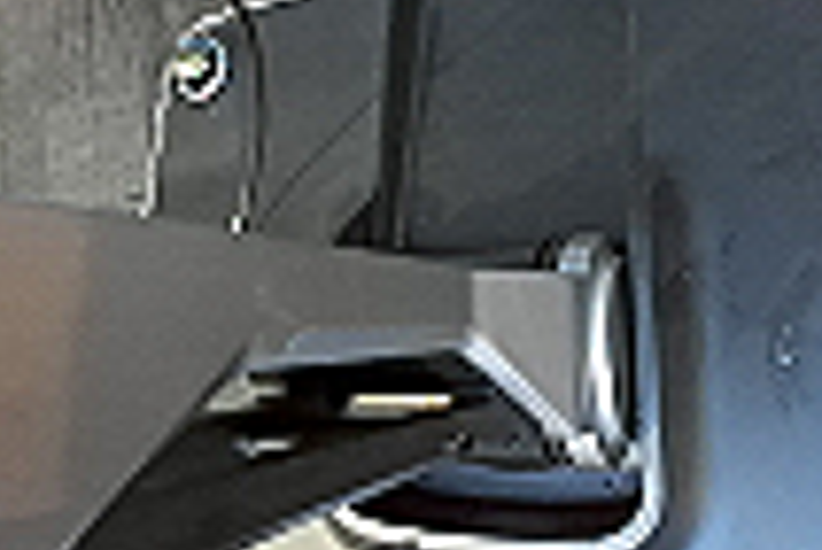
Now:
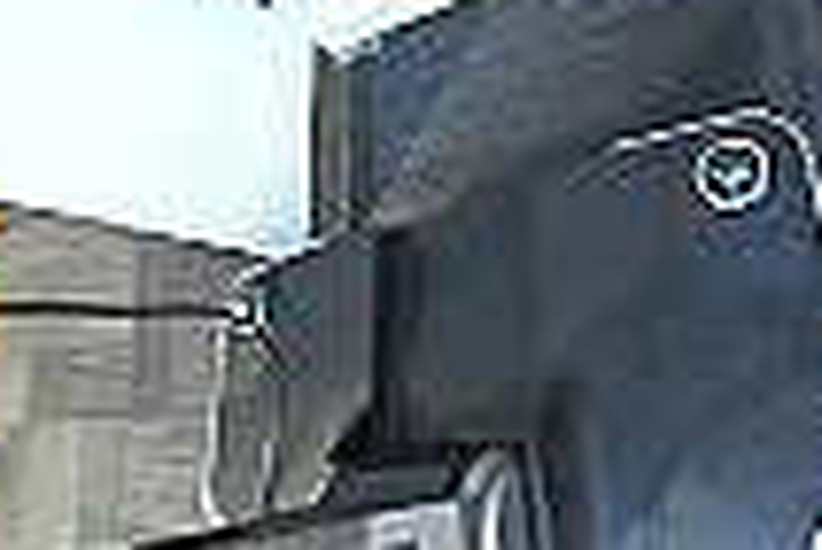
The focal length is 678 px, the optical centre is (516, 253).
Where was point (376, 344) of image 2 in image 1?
[387, 116]
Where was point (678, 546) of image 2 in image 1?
[818, 369]
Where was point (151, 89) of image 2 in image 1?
out of view
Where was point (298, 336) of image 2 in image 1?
[272, 104]
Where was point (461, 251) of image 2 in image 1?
[505, 17]
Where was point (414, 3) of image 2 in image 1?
out of view
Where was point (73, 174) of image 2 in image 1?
out of view
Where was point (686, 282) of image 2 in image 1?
out of view
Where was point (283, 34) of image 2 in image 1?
out of view
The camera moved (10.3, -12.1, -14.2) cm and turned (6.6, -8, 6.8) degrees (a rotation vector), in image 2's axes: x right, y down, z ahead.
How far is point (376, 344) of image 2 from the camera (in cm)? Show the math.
Same point in image 1: (387, 116)
Lens distortion: small
Corrected for the turn = (387, 116) rotated by (-6.6, 8, -6.8) degrees = (474, 208)
Parallax in y = 208 - 344 = -136 px
Pixels from centre = 208 - 253 = -45 px
Depth = (focal length * move down - pixels from centre * move ahead) / parallax = (678 * (-12.1) - (-45) * (-14.2)) / (-136) = (-8203.8 - 639) / (-136) = -8842.8 / (-136) = 65.0 cm
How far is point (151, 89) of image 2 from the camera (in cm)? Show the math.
Same point in image 1: out of view, so can't triangulate
Depth by eye ~ 84.5 cm
